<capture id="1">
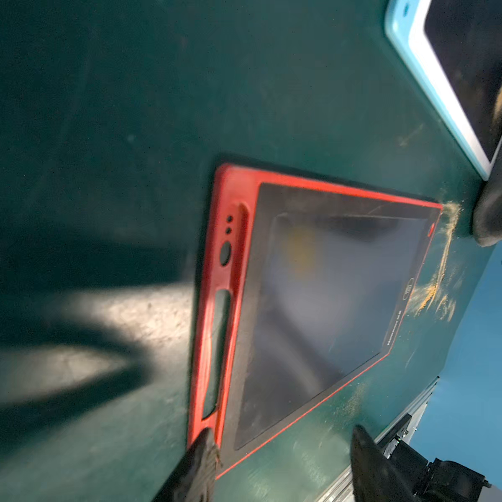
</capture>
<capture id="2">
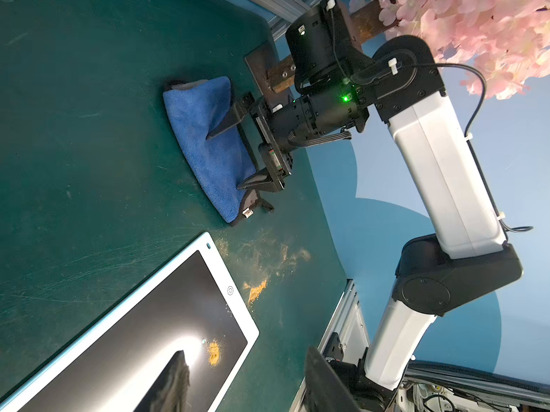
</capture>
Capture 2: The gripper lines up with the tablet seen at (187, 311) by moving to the left.
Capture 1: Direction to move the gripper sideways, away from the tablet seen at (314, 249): left.
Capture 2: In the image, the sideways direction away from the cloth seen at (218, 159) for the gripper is right.
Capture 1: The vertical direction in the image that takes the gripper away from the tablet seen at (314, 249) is down.
